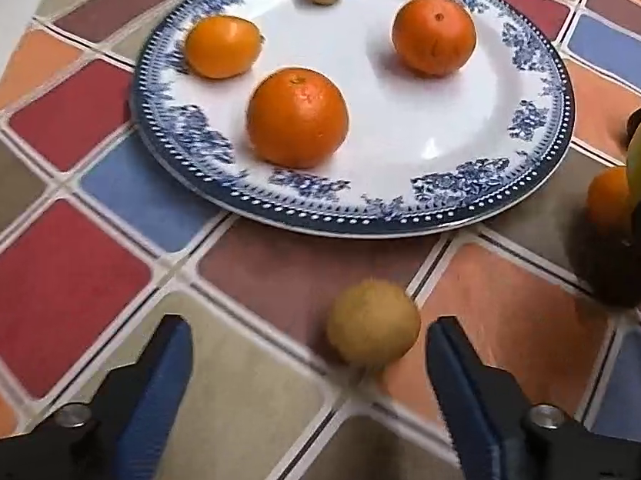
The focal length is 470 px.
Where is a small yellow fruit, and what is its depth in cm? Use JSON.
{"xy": [372, 322], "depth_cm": 13.1}
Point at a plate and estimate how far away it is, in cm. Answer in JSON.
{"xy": [538, 175], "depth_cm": 17.1}
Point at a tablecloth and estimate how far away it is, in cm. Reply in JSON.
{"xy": [53, 290], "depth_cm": 16.1}
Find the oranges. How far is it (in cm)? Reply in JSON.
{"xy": [297, 119], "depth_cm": 16.8}
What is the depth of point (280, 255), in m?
0.169
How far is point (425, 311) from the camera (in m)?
0.155
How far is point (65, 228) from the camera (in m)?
0.178
